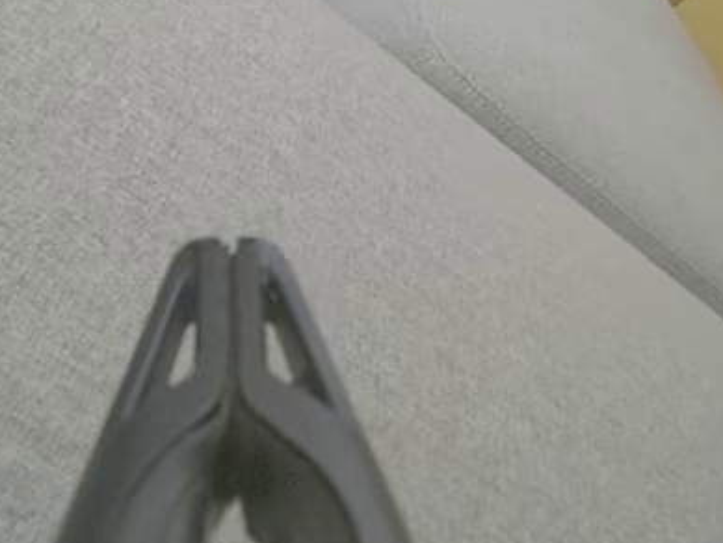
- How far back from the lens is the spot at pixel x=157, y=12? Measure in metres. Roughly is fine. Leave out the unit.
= 0.29
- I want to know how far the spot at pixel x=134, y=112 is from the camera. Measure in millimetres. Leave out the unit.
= 245
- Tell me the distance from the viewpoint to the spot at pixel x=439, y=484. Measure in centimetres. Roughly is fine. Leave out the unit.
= 24
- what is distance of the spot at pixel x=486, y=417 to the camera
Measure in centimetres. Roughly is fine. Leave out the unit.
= 27
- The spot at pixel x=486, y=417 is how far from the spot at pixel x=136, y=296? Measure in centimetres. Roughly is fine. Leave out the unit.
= 12
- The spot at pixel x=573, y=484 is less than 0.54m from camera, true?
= yes
